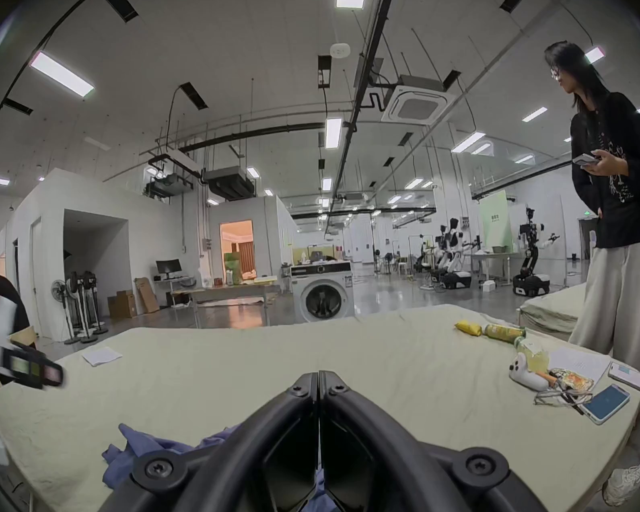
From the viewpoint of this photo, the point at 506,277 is 429 cm away.
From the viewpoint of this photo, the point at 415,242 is 816 cm away.
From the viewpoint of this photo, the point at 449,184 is 649 cm away.
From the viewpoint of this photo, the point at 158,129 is 514 cm away.
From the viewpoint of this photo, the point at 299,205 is 915 cm away.
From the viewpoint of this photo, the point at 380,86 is 289 cm away.
